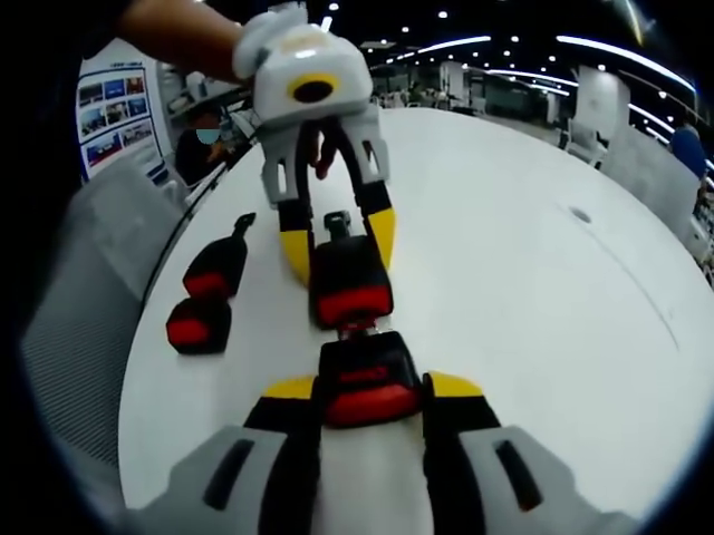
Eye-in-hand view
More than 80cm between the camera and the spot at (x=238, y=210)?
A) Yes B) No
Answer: B) No
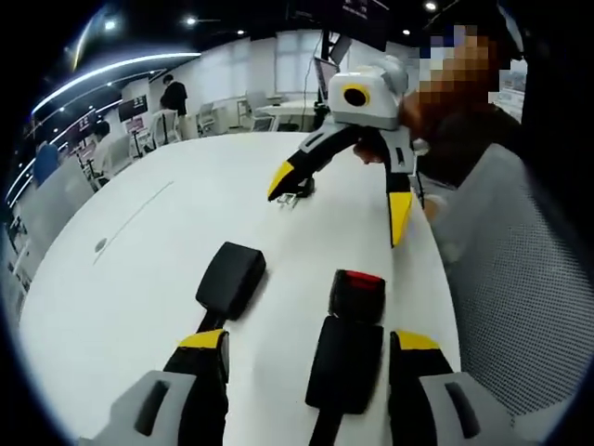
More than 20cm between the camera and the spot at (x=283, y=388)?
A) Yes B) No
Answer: B) No
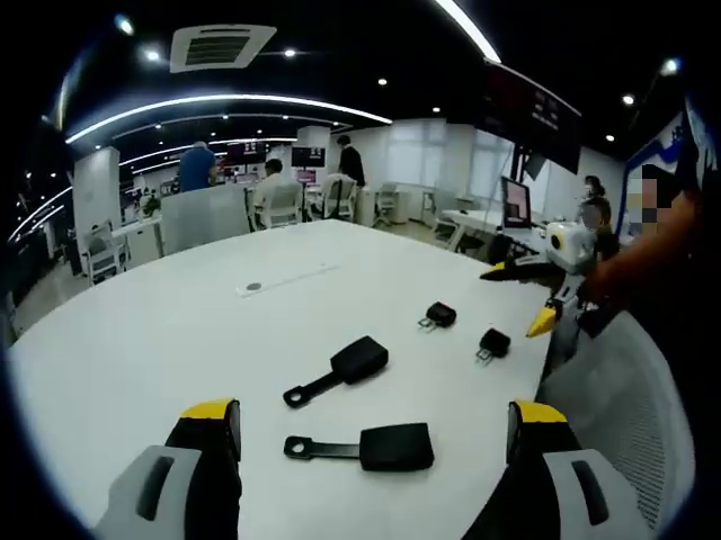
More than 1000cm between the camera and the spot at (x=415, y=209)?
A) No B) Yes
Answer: A) No
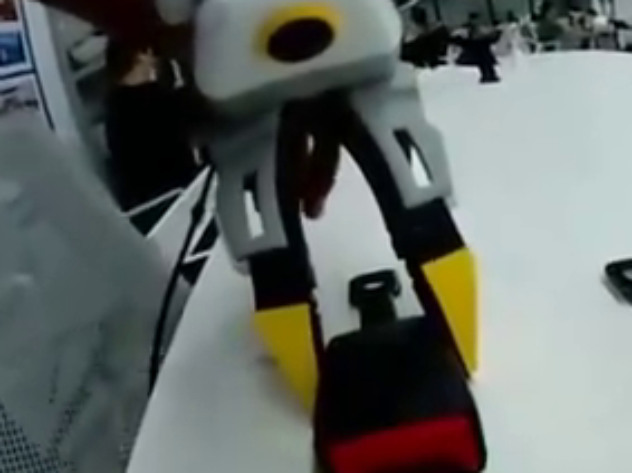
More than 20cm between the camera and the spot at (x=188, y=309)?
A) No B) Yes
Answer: B) Yes
